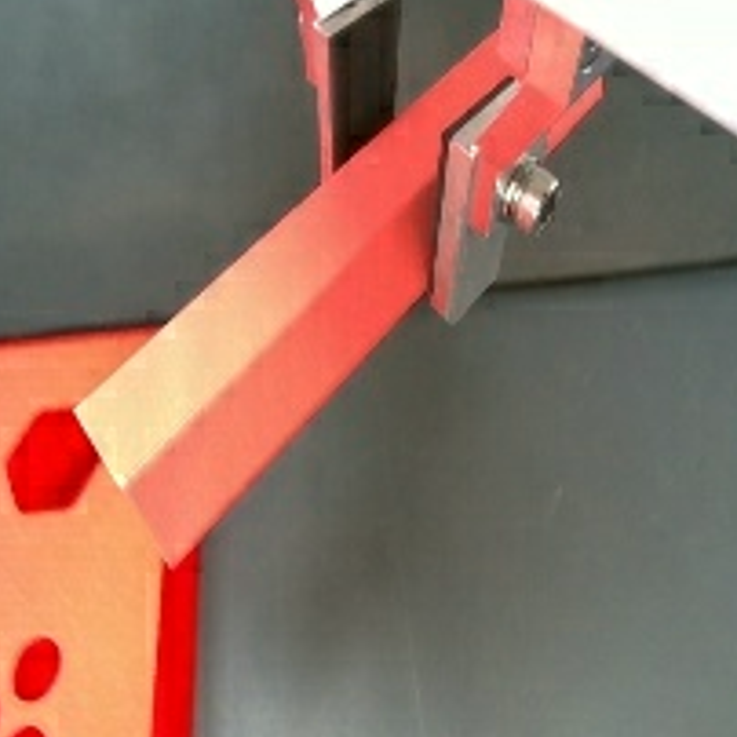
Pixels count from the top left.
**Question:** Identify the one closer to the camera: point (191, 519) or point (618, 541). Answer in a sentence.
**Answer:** Point (191, 519) is nearer.

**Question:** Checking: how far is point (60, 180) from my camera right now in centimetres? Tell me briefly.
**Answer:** Around 27.4 cm.

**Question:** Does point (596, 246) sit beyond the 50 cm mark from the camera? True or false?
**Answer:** False

